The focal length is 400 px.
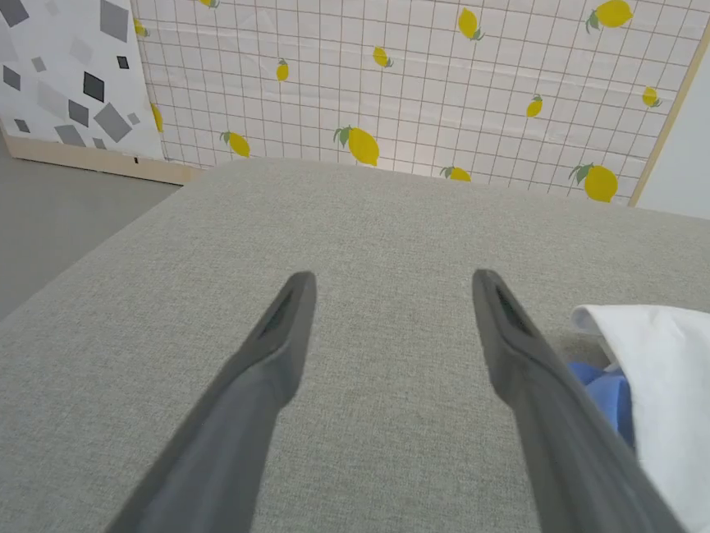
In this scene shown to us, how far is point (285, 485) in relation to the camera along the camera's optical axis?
0.21 metres

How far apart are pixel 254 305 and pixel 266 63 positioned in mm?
851

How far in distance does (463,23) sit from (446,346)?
2.640 feet

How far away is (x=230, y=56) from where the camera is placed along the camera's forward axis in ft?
3.20

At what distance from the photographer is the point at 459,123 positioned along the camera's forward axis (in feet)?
3.09

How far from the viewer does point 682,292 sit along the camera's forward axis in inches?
12.54

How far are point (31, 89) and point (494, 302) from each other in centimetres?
150.6

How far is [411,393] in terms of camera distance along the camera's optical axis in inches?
9.74

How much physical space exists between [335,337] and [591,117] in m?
0.89

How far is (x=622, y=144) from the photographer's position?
876 millimetres

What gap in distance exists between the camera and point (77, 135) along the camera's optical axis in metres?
1.21

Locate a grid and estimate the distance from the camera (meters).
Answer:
(391, 73), 0.912 meters

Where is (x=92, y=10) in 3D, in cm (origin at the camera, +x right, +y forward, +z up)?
(-63.7, 97.4, 62.2)

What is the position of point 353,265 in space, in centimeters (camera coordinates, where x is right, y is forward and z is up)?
(-0.1, 34.5, 0.1)

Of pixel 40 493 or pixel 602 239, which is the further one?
pixel 602 239

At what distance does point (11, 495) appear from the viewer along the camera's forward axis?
20.3 centimetres

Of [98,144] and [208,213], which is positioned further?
[98,144]

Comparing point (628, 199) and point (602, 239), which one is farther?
point (628, 199)
